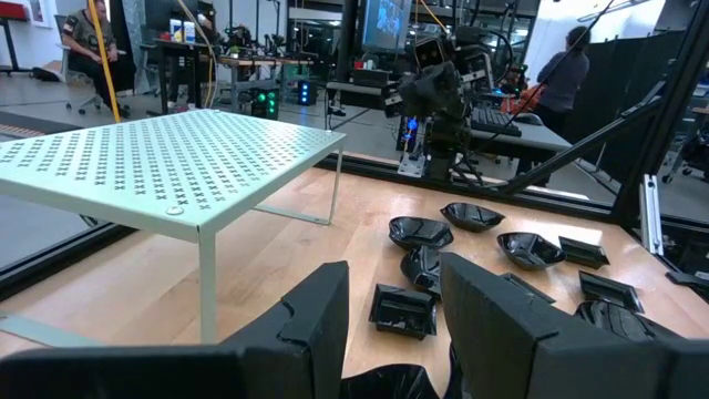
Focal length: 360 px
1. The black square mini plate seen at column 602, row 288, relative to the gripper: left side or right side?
right
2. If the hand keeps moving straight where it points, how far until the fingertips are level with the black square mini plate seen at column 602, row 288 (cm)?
27.5
